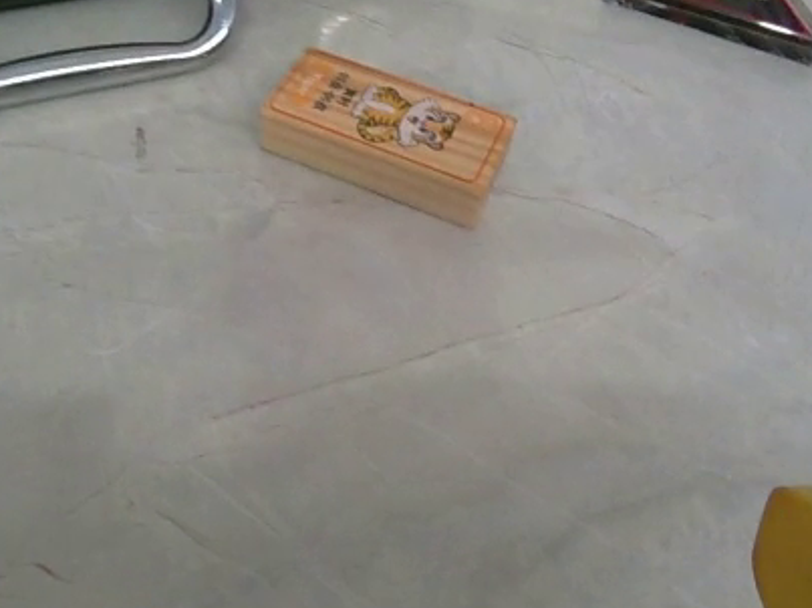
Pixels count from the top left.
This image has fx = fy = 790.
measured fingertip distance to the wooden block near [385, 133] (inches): 4.7
